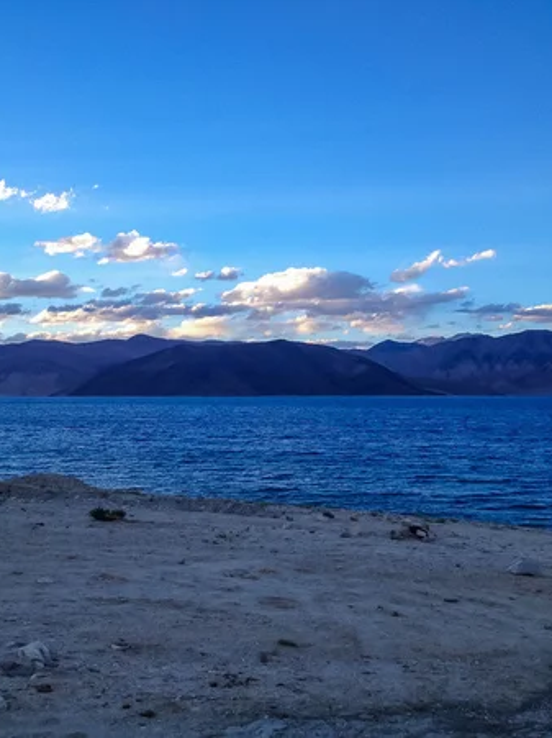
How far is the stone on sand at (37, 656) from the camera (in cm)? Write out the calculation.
Edges: (17, 654), (51, 654)
Actual span ~ 35.9 cm
Span in pixels = 51 - 17 = 34 px
Focal length ~ 870 px
Distance from the camera = focal length * actual span / span in pixels = 870 * 35.9 / 34 = 918.6 cm
